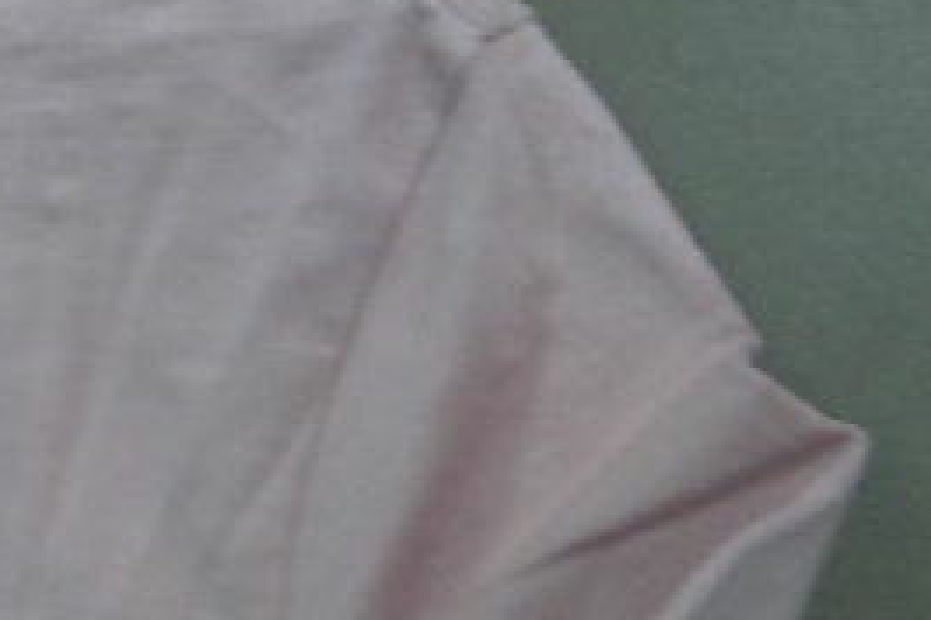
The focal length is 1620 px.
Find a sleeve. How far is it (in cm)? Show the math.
Position in the image: (561, 453)
Endpoints: (326, 413), (800, 603)
Apparent size = sqrt((800 - 326)^2 + (603 - 413)^2) = 511 px
Physical size: about 7.4 cm
Depth = focal length * physical size / apparent size = 1620 * 7.4 / 511 = 23.5 cm
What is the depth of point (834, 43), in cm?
25.9
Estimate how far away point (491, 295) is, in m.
0.25
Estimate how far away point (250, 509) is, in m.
0.25
